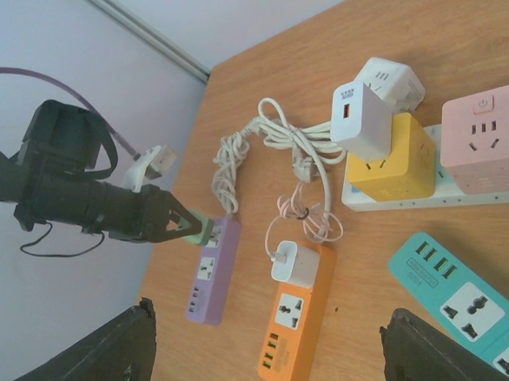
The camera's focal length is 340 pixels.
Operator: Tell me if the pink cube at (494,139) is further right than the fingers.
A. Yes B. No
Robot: A
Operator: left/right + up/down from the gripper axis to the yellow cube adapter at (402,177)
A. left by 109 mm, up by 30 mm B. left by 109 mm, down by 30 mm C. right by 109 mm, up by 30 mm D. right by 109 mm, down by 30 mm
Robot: D
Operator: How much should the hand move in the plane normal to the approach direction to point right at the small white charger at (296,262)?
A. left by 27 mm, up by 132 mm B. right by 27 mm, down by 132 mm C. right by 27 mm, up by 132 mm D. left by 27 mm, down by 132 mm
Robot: B
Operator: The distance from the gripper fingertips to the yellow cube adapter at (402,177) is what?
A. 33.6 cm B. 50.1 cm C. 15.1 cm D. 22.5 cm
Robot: D
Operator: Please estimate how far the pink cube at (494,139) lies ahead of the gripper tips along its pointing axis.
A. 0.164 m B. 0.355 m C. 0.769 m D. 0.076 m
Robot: A
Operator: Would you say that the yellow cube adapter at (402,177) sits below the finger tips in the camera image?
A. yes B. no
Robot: B
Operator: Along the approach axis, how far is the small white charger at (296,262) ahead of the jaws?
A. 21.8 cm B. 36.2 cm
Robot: A
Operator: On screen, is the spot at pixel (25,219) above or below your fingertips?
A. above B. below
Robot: A
